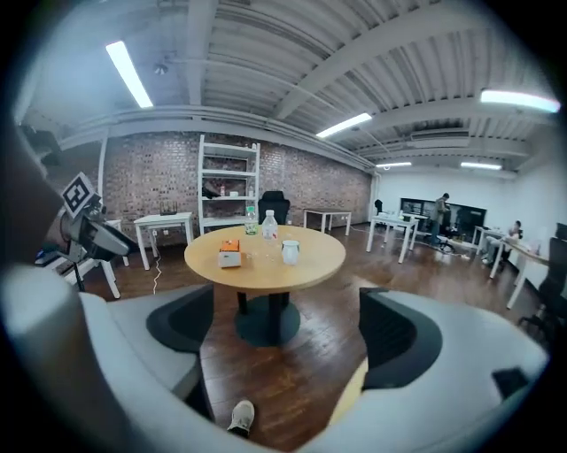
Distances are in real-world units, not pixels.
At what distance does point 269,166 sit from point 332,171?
2.207 m

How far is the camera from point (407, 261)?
76.55 inches

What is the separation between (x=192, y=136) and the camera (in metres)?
2.050

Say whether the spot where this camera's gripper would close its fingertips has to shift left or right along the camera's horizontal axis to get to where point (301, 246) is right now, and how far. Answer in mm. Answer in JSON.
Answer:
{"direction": "right", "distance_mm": 107}

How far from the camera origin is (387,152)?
330.4 centimetres

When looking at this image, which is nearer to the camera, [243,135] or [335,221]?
[243,135]

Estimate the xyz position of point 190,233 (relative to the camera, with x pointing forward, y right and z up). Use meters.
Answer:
(2.077, -1.667, -0.194)

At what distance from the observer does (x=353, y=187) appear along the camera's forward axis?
15.589 ft

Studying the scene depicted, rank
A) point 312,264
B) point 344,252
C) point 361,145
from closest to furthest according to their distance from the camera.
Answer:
point 312,264 → point 344,252 → point 361,145

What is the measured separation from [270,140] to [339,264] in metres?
3.174

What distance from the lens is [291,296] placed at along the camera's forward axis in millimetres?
1317

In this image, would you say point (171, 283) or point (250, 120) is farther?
point (250, 120)

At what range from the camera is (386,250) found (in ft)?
8.214

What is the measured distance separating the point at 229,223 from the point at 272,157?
6.118 feet

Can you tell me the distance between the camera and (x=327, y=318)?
1017 millimetres

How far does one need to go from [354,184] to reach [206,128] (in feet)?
16.673

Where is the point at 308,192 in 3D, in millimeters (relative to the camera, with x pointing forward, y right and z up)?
(3696, 673, 847)

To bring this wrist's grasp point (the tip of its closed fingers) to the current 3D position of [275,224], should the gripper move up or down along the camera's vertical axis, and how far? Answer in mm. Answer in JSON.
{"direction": "up", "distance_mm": 44}

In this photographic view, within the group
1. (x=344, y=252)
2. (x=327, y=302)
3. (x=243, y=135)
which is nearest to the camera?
(x=344, y=252)

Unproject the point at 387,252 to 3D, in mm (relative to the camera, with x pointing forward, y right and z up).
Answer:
(2408, 2195, -652)

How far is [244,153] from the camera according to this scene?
7.509 feet

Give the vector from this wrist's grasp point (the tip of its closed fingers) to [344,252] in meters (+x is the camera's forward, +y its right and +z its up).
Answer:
(0.582, 0.332, -0.114)

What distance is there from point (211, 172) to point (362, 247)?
334.7 cm

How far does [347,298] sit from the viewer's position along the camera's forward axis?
1.251 meters

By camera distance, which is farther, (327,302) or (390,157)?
(390,157)

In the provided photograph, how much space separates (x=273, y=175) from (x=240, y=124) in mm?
1378

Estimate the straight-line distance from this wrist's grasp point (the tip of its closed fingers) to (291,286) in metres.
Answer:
0.353
